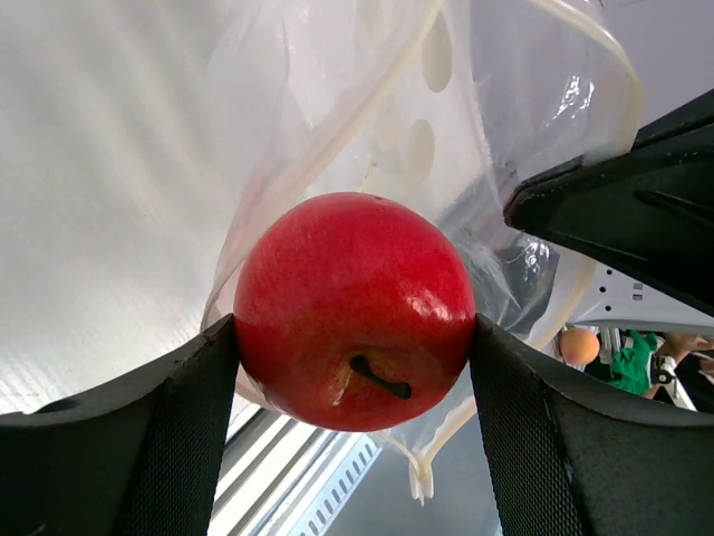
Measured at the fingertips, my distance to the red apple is 3.0cm.
